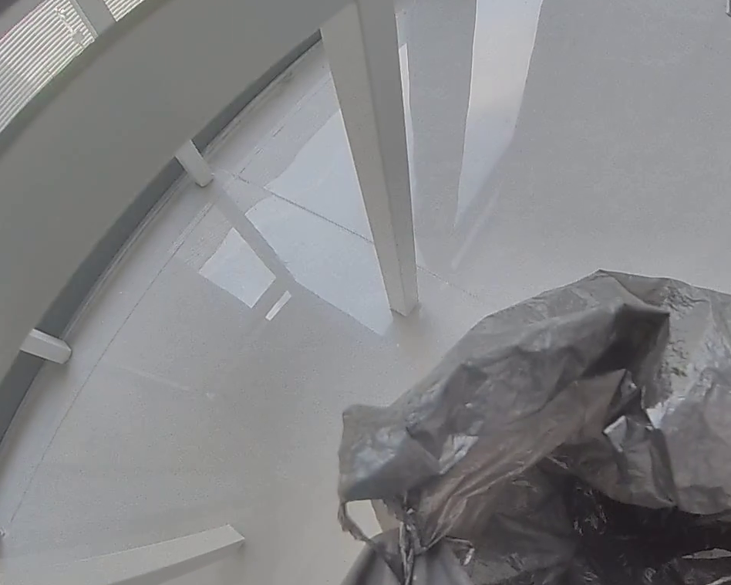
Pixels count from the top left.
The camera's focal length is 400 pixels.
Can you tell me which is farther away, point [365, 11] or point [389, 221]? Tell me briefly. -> When point [365, 11] and point [389, 221] are compared by camera distance, the farther is point [389, 221].
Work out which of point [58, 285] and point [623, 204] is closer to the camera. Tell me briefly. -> Out of point [58, 285] and point [623, 204], closest to the camera is point [58, 285].
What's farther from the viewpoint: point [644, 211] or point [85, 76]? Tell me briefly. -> Of point [644, 211] and point [85, 76], the one sitting further away is point [644, 211].
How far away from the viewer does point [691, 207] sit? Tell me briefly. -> In this image, the depth of point [691, 207] is roughly 0.467 m.
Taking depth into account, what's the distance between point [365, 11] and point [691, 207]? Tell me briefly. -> The actual distance between point [365, 11] and point [691, 207] is close to 0.569 m.
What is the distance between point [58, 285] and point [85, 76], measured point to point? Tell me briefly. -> The Euclidean distance from point [58, 285] to point [85, 76] measures 0.059 m.
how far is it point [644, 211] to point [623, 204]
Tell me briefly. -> The distance from point [644, 211] to point [623, 204] is 0.032 m.
